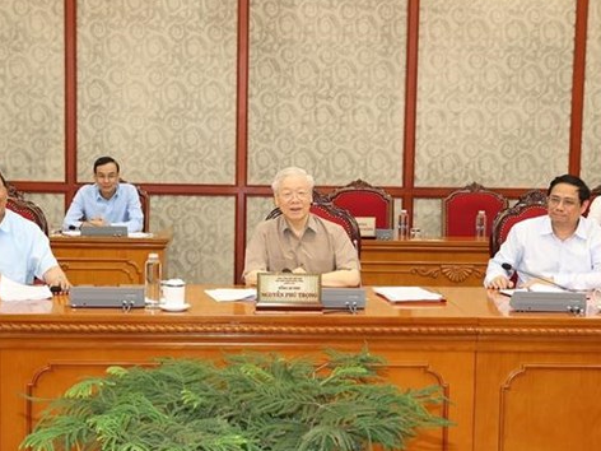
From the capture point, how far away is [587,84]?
7327 mm

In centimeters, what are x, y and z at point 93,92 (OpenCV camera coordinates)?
(-166, -107, 705)

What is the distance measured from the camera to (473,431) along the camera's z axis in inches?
104

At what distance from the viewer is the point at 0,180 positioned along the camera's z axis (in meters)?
3.45

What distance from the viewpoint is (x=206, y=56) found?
7.08 metres

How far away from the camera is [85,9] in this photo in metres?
6.97

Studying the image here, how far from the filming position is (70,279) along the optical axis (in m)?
5.25

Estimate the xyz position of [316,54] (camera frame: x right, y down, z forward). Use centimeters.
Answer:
(13, -139, 715)

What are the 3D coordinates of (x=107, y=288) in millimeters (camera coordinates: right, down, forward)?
(-608, 199, 2767)

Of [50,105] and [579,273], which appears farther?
[50,105]

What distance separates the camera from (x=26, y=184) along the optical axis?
7.07 m

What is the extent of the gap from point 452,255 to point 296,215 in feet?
6.58

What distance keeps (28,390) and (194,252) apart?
15.4ft

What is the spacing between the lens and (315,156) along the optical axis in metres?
7.25

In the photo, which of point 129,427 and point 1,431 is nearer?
point 129,427

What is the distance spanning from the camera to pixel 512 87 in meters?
7.29

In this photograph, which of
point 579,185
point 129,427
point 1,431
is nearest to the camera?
point 129,427

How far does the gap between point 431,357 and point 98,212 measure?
3928 millimetres

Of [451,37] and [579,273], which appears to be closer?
[579,273]

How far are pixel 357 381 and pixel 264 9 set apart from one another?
17.2ft

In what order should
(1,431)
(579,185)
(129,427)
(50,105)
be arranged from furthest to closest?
(50,105) → (579,185) → (1,431) → (129,427)

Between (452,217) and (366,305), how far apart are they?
389 cm

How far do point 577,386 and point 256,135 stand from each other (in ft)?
15.8
